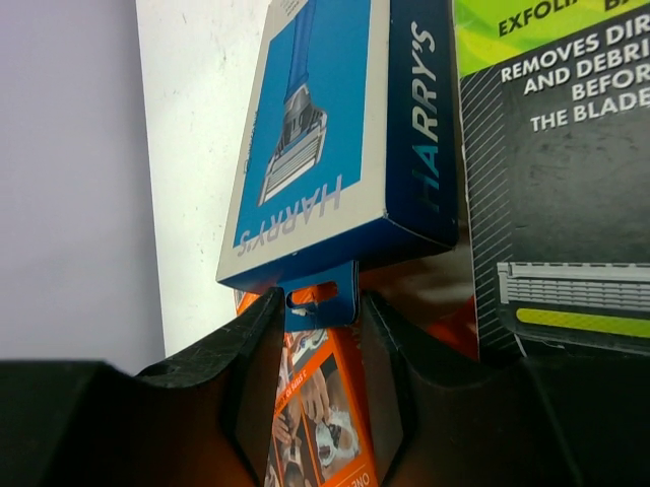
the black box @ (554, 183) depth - 79 millimeters
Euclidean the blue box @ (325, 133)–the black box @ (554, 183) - 89 millimeters
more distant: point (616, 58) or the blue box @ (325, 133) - the blue box @ (325, 133)
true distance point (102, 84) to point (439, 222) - 681 millimeters
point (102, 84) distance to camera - 627 millimeters
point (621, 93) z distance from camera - 69 millimeters
